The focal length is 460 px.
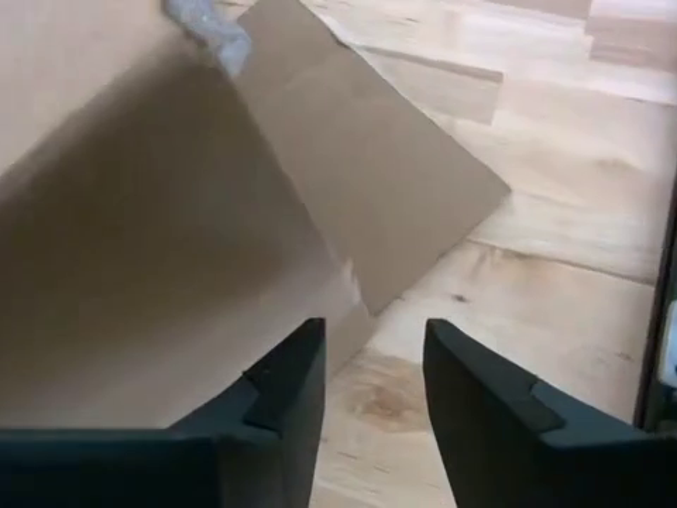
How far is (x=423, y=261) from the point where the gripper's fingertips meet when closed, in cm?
20.8

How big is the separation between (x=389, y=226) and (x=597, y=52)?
0.653 ft

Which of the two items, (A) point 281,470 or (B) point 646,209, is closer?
(A) point 281,470

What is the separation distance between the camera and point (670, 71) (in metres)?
0.326

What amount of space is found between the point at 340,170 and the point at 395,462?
0.199 meters

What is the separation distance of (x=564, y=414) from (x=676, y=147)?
332mm

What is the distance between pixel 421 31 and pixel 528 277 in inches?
8.01

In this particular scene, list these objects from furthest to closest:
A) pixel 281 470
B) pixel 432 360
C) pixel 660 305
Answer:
pixel 660 305
pixel 432 360
pixel 281 470

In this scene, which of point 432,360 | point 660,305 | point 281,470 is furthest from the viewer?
point 660,305

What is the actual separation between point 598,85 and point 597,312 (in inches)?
6.42

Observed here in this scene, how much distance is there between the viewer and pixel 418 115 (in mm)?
337

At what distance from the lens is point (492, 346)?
11.56 inches

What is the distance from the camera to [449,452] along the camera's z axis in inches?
3.36

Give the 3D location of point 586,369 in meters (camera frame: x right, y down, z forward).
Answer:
(0.153, 0.071, 0.284)

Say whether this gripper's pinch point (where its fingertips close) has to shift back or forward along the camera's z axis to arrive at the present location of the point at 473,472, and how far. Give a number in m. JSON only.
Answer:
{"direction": "back", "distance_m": 0.032}

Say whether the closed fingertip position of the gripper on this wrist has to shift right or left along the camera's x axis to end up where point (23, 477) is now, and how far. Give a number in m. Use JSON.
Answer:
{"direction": "left", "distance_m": 0.033}

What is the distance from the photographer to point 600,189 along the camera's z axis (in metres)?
0.311

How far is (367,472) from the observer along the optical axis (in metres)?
0.284

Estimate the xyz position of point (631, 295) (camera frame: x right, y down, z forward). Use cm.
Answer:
(18.6, 2.7, 29.2)

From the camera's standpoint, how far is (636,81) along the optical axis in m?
0.327

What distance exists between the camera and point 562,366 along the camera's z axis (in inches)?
11.27

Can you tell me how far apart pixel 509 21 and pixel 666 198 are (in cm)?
17.0

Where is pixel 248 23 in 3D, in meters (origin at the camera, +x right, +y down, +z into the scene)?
(-0.073, -0.189, 0.373)

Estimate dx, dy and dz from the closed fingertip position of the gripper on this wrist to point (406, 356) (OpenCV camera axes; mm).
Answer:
(36, 47, 189)

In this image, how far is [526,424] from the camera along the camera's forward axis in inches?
2.39

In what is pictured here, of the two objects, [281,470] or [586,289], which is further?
[586,289]
